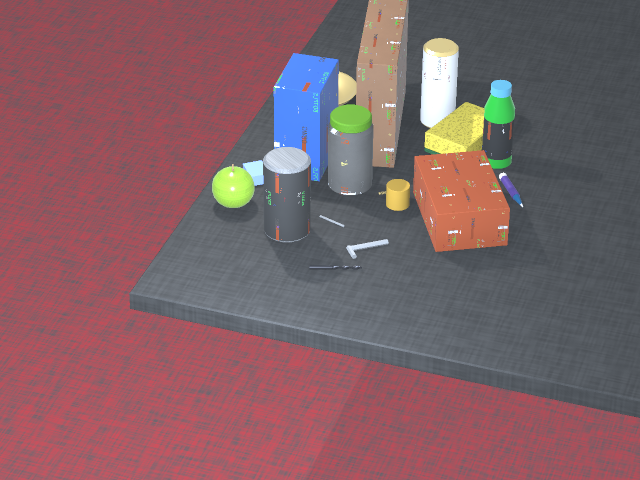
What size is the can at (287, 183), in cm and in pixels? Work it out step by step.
True size ≈ 13.4 cm
Opposite edges: (287, 147), (287, 242)
Size in pixels = 242 - 147 = 95 px
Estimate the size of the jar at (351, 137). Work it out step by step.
True size ≈ 13.1 cm
Opposite edges: (351, 105), (351, 195)
Size in pixels = 195 - 105 = 90 px
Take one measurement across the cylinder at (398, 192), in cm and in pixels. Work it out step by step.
True size ≈ 4.5 cm
Opposite edges: (398, 179), (398, 210)
Size in pixels = 210 - 179 = 31 px
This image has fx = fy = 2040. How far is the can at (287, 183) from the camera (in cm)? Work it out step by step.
Distance from the camera = focal length · true size / size in pixels = 2040 · 13.4 / 95 = 287.7 cm
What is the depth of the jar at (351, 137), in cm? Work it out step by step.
Distance from the camera = focal length · true size / size in pixels = 2040 · 13.1 / 90 = 296.9 cm
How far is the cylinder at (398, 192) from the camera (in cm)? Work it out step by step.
Distance from the camera = focal length · true size / size in pixels = 2040 · 4.5 / 31 = 296.1 cm
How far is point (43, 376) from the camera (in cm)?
369.8
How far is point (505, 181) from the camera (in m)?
2.97
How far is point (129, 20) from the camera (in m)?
4.81
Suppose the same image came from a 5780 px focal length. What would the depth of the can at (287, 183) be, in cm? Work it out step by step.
Distance from the camera = focal length · true size / size in pixels = 5780 · 13.4 / 95 = 815.3 cm
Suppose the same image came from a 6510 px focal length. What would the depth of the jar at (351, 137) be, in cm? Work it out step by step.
Distance from the camera = focal length · true size / size in pixels = 6510 · 13.1 / 90 = 947.6 cm
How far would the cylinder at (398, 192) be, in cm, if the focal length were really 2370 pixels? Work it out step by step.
Distance from the camera = focal length · true size / size in pixels = 2370 · 4.5 / 31 = 344.0 cm
